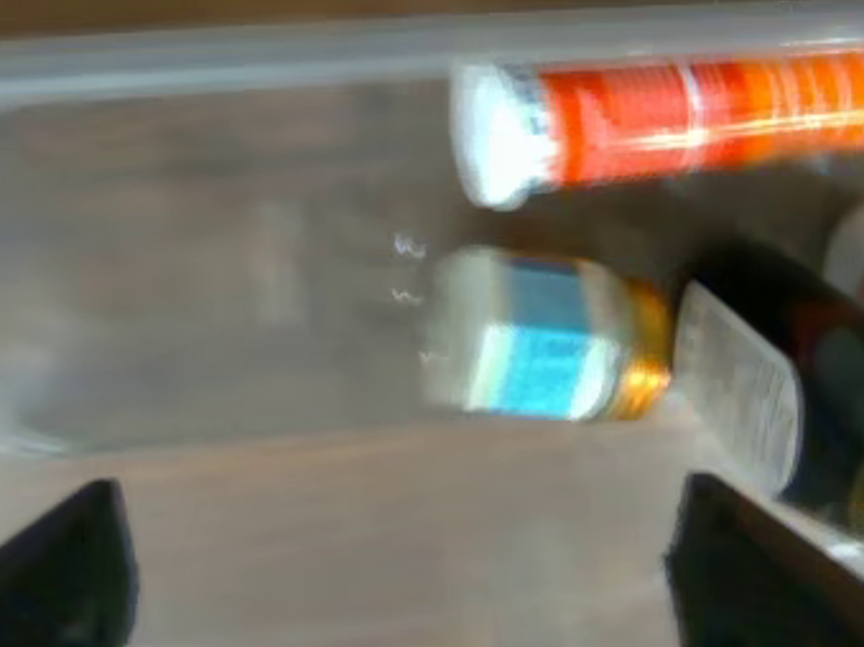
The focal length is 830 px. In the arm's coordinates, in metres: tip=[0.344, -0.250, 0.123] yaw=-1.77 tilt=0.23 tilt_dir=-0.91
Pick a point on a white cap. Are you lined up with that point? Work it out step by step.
White cap: pixel (500, 128)
Going straight down, the gripper lands at: (334, 219)
Gap right in the image ≈ 0.036 m
Gap up in the image ≈ 0.029 m
Image right, in the arm's axes = (cos(yaw), sin(yaw)) = (cos(-1.77), sin(-1.77)) = (-0.198, -0.980)
Image up, in the arm's axes = (-sin(yaw), cos(yaw)) = (0.980, -0.198)
Move = gap right · image right + gap up · image up = 0.036 · (-0.198, -0.980) + 0.029 · (0.980, -0.198) = (0.021, -0.041) m
New position = tip + move = (0.344, -0.250) + (0.021, -0.041) = (0.365, -0.291) m
Distance to move = √(0.021² + (-0.041)²) = 0.046 m
Lined up (within 0.02 m)? 0.046 ≥ 0.02, so no
